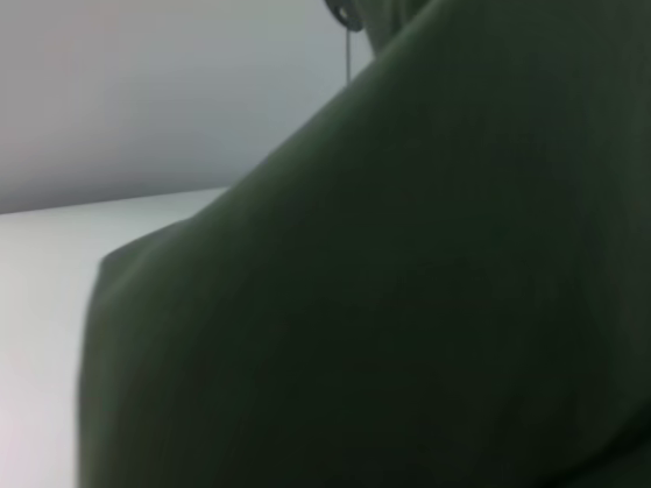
Between the spot at pixel (282, 44) and the spot at pixel (65, 256), the object deeper in the scene is the spot at pixel (282, 44).
Of the spot at pixel (94, 248) and the spot at pixel (191, 156), the camera is farther from the spot at pixel (191, 156).
Between the spot at pixel (1, 416) and the spot at pixel (153, 214), the one that lies farther from the camera is the spot at pixel (153, 214).
The picture puts the spot at pixel (0, 377) at a depth of 37.2 centimetres.
